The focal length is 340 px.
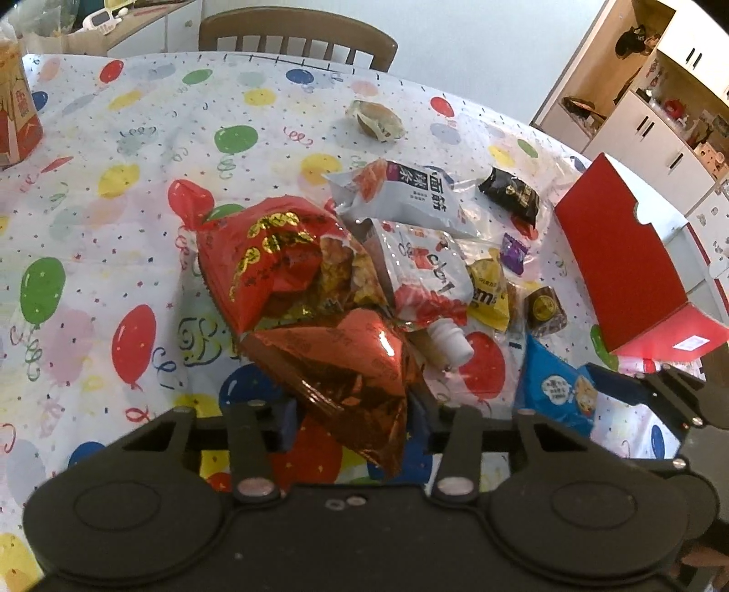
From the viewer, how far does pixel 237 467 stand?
0.07 meters

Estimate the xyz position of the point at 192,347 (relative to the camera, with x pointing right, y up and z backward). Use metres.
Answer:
(-0.096, -0.022, -0.179)

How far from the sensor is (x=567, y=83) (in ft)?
6.63

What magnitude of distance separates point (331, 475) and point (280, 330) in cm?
8.8

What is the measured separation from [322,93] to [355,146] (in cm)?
12.5

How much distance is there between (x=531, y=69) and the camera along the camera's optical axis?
903 millimetres

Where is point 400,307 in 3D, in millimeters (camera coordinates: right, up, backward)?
(24, 1, -187)

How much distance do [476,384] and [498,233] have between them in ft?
0.53

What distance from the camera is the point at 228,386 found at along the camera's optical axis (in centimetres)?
17.5

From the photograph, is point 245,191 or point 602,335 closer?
point 245,191

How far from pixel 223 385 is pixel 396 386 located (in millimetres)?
102

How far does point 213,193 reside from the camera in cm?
23.8

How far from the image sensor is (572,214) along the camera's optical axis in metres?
0.34

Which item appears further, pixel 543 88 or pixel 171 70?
pixel 543 88

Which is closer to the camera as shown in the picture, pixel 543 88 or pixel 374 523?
pixel 374 523

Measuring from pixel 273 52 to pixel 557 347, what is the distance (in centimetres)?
83.8

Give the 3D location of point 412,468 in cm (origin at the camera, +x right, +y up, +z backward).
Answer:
(3.1, -9.1, -17.8)

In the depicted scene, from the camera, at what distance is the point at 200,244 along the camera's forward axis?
17.0 centimetres

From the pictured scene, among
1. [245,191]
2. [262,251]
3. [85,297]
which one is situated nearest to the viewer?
[262,251]

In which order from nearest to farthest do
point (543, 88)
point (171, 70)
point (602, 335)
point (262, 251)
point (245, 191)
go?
point (262, 251) → point (245, 191) → point (602, 335) → point (171, 70) → point (543, 88)

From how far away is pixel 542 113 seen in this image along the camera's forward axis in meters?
2.35

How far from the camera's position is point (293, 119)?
317 millimetres

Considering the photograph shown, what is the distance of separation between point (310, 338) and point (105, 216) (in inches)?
8.07
